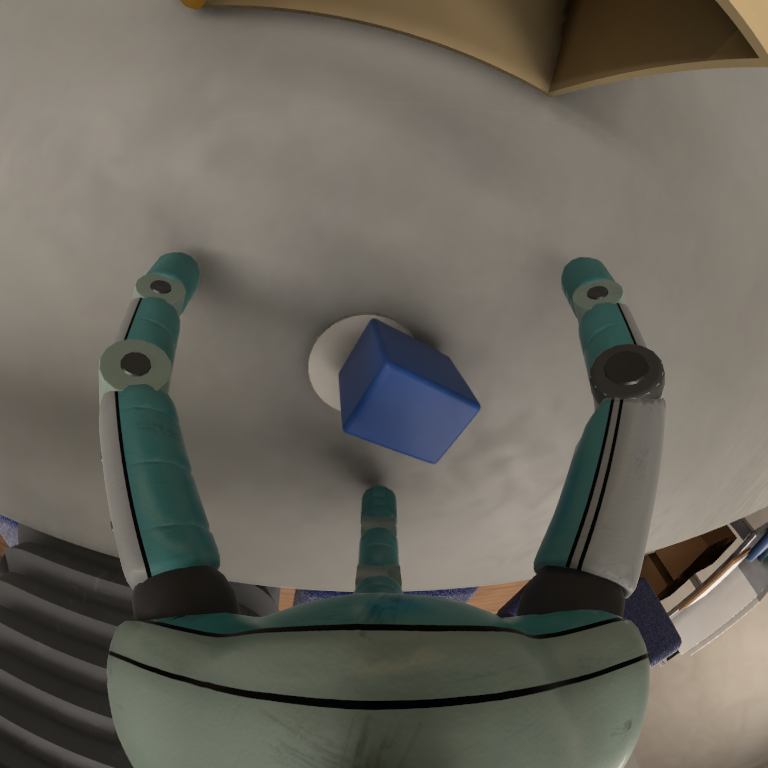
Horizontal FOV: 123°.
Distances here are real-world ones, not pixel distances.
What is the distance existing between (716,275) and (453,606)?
26.3 centimetres

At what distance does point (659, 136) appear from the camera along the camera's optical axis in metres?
0.111

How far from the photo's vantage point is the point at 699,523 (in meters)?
0.375

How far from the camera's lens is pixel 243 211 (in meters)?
0.115

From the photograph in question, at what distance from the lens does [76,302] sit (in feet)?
0.382

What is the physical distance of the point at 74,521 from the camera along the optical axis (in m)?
0.184

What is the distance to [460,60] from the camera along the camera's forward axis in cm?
9.4

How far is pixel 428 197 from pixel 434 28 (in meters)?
0.070

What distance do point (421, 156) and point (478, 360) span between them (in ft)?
0.304

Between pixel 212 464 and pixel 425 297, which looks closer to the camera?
pixel 425 297

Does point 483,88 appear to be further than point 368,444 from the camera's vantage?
No

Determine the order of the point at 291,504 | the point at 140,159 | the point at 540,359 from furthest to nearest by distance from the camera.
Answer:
the point at 291,504
the point at 540,359
the point at 140,159

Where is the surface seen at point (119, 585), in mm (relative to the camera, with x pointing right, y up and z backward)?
(-212, -162, -200)

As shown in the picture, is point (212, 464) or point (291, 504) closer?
point (212, 464)

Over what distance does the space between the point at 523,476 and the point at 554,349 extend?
0.293ft

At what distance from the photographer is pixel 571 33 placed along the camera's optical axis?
7.9 centimetres

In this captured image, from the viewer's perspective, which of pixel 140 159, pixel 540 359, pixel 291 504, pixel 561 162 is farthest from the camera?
pixel 291 504

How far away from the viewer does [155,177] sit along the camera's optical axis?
0.329 feet

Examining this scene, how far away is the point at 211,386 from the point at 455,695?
155 mm

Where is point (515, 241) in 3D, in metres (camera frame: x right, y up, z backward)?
(0.055, 0.060, -0.135)

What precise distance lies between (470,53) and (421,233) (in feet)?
0.254

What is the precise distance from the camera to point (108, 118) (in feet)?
0.268

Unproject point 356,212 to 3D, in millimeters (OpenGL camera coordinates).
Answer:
(-10, 63, -122)
